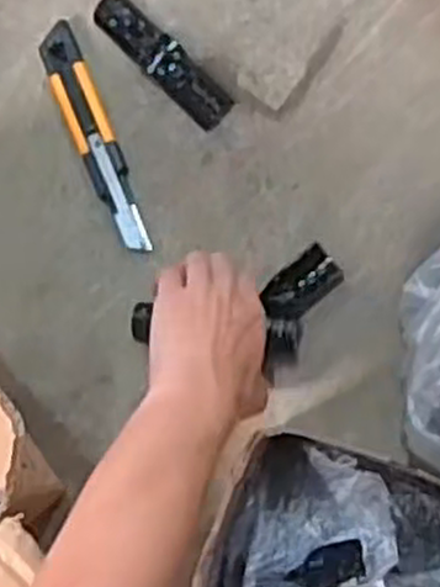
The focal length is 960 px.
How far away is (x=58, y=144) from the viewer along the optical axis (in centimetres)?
78.6

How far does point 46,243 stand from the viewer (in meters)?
0.784

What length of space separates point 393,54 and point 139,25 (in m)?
0.197

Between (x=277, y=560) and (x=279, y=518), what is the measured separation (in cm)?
3.3

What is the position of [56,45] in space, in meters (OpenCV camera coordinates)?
(-0.128, -0.190, 0.784)

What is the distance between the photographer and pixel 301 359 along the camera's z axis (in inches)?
28.71

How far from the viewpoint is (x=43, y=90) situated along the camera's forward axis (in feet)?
2.595

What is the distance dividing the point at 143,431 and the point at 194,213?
0.254 m

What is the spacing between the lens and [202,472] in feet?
1.772

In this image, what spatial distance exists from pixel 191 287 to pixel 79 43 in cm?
23.9

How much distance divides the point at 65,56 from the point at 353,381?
339 millimetres

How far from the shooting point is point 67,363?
2.479 feet

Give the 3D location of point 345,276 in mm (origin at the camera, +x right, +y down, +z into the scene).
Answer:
(94, -11, 732)

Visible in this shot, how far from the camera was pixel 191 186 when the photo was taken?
2.509ft

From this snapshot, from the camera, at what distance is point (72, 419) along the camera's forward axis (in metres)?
0.752

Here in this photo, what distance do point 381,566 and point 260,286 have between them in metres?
0.231

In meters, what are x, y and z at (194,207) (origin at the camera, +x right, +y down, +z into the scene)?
(-0.020, -0.064, 0.760)

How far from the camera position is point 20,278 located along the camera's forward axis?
2.574 ft
